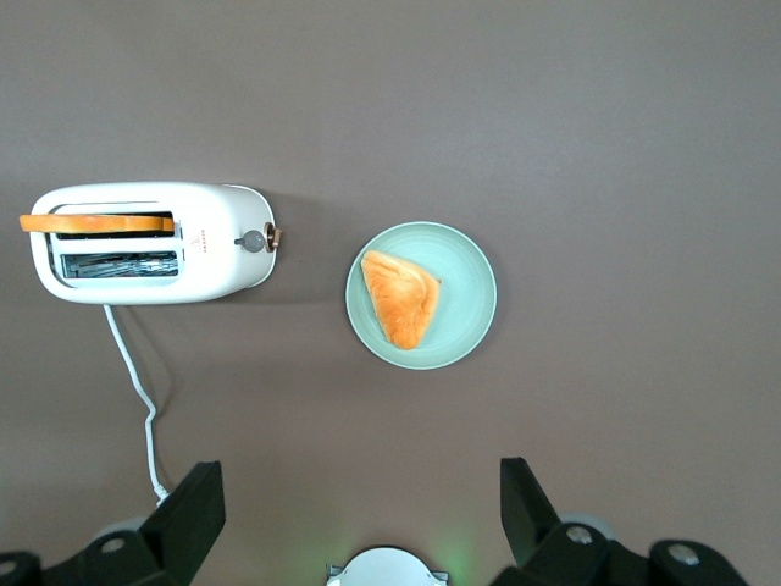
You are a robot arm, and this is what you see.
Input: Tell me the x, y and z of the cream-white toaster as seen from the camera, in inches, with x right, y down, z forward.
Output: -7.6, -1.9, 19.0
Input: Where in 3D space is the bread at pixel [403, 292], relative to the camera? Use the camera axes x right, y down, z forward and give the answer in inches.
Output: 0.4, -0.1, 23.6
